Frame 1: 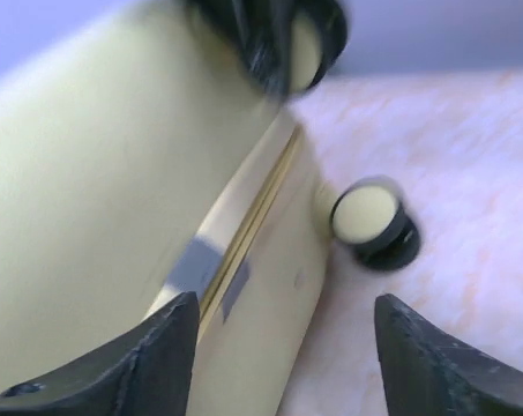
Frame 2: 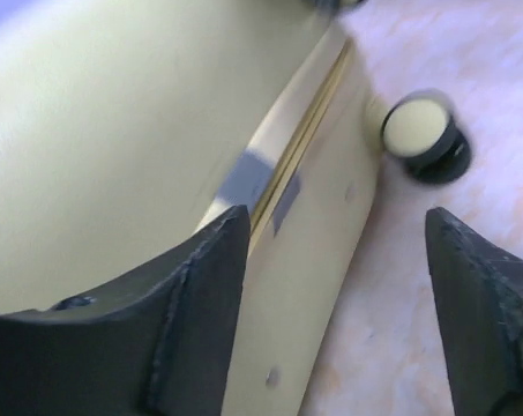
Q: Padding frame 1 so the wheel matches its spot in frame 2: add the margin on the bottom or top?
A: bottom
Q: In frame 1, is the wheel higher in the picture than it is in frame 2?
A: no
